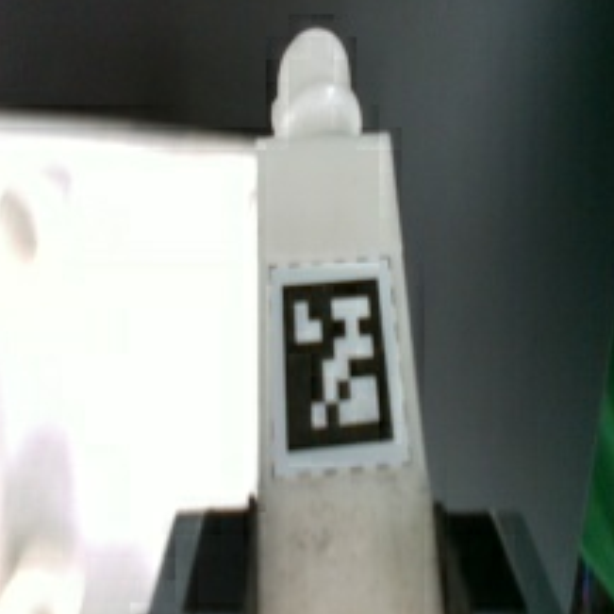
[request] Estimate the camera's range to the spot at (x=488, y=462). In m, please.
[reply] Estimated at 0.270 m.
[request] Could you estimate how far the spot at (x=592, y=312) is from the camera? In m, please.
[reply] About 0.262 m.
[request] If you measured straight from the spot at (x=21, y=355) to the spot at (x=536, y=431) with a ruler, what would you get? In m, please.
[reply] About 0.285 m apart.
